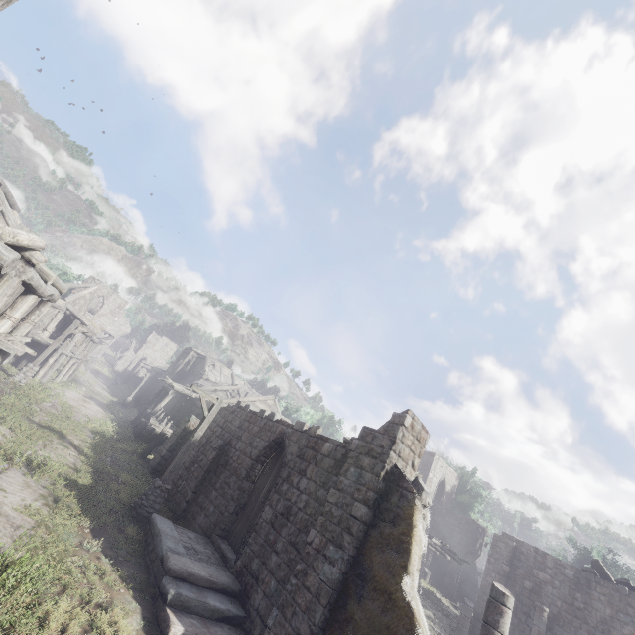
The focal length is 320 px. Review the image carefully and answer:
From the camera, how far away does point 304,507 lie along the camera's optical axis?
9367 millimetres

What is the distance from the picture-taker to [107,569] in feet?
24.7

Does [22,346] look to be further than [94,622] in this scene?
Yes

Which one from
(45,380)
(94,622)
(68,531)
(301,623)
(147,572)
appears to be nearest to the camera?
(94,622)

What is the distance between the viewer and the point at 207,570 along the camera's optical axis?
8.78 m

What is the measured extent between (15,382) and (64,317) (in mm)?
10858

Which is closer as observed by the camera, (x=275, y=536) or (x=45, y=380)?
(x=275, y=536)

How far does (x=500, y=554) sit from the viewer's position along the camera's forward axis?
20875 millimetres

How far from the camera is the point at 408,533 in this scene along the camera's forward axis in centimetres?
693

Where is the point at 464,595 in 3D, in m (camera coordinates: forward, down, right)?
(28.61, 25.08, 13.28)

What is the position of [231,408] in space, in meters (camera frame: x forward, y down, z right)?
(16.83, 4.81, -4.55)

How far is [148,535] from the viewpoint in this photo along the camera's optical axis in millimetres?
9867

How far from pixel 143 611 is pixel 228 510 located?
15.3 ft

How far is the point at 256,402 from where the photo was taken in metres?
26.8

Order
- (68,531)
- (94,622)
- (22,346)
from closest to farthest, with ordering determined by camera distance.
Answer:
(94,622) → (68,531) → (22,346)

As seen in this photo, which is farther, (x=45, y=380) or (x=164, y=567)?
(x=45, y=380)

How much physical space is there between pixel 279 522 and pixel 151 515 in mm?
5161

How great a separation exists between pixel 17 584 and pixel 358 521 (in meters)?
6.48

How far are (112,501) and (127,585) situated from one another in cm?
413

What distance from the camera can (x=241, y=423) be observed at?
48.9ft

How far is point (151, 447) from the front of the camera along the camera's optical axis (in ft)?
65.3

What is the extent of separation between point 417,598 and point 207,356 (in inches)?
1718

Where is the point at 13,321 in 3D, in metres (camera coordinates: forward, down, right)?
(10.65, 0.15, -10.20)
